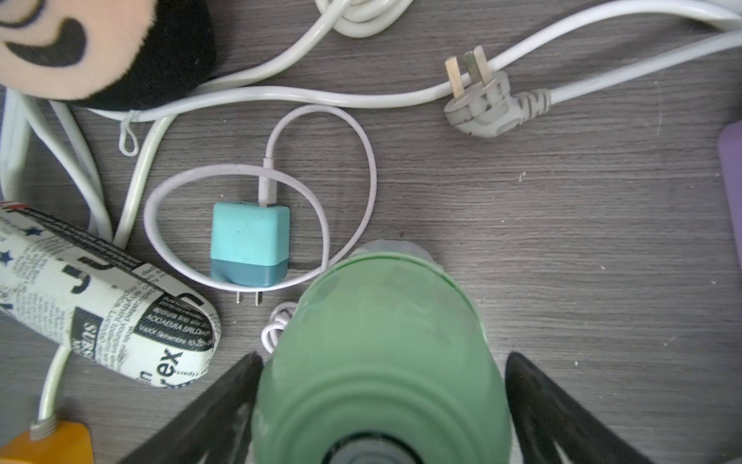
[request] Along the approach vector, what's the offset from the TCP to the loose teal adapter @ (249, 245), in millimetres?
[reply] 66 mm.
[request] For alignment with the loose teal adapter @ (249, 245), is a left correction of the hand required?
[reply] Yes.
